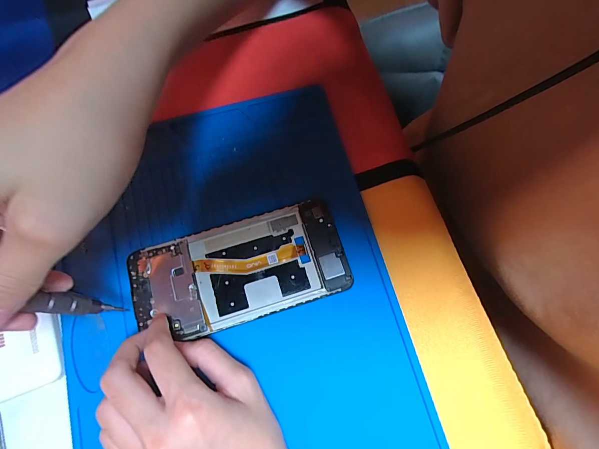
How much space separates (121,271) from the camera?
0.788ft

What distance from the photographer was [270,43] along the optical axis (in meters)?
0.28

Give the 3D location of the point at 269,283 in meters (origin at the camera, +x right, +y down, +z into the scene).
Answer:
(-0.021, 0.042, 0.235)

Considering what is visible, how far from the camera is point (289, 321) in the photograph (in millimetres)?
238

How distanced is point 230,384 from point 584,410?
247 mm

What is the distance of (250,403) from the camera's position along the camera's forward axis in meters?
0.19

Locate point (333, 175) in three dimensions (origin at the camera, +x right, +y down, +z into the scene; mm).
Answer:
(27, -39, 262)

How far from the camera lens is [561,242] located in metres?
0.22

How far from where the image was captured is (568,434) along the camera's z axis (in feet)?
0.73

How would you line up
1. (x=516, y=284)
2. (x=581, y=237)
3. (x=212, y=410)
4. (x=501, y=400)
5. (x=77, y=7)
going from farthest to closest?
(x=77, y=7)
(x=516, y=284)
(x=501, y=400)
(x=581, y=237)
(x=212, y=410)

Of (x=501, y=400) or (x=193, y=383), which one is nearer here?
(x=193, y=383)

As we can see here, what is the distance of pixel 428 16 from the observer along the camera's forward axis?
479 millimetres

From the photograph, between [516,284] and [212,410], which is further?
[516,284]

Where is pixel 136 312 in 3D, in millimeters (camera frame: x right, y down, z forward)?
(-111, 60, 226)

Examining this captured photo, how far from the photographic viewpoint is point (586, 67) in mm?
172

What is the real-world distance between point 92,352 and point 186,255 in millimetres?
89

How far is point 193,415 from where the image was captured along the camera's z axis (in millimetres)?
159

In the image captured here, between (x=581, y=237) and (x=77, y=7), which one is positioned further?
(x=77, y=7)

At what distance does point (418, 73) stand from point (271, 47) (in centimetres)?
32.8

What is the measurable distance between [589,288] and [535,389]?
0.319ft

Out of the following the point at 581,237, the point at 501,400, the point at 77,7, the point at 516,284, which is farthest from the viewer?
the point at 77,7

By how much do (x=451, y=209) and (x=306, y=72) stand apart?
7.62 inches

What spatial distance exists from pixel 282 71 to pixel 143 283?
0.678 feet
